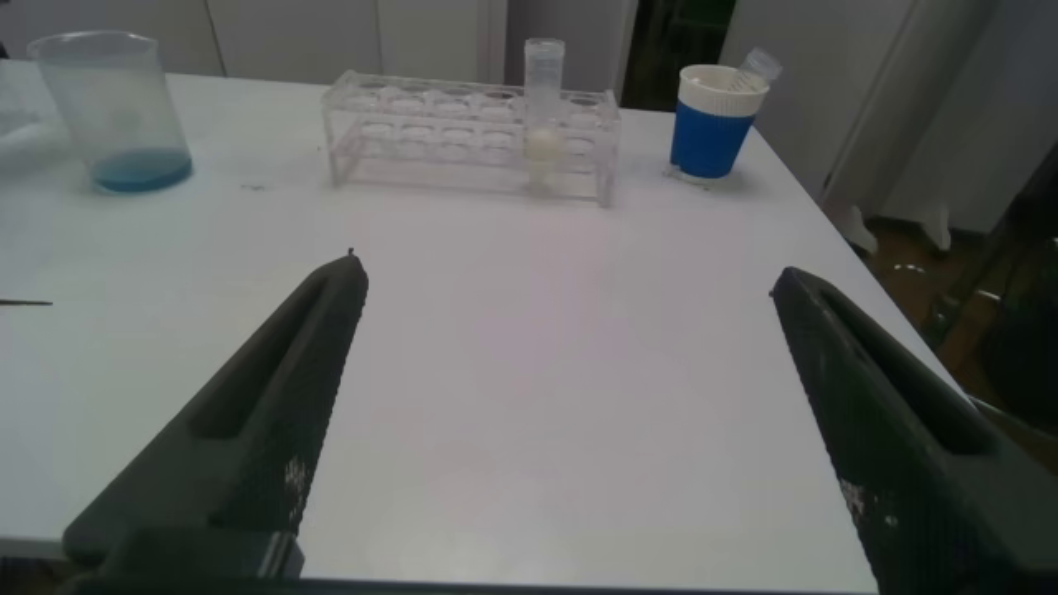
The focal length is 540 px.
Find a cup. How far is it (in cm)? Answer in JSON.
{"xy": [718, 108], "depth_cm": 45.3}
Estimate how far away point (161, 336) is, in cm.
30.9
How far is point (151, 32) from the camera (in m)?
1.221
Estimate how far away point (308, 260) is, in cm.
37.4
